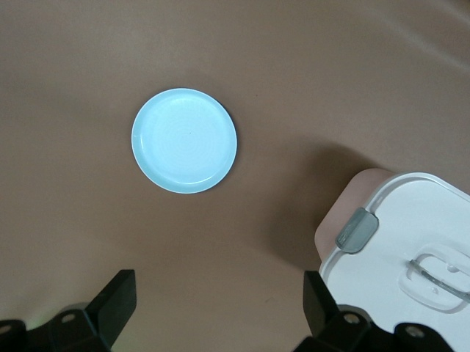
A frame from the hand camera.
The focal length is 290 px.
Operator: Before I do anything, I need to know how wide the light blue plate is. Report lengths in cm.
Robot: 19
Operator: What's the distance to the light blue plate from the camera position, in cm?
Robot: 51
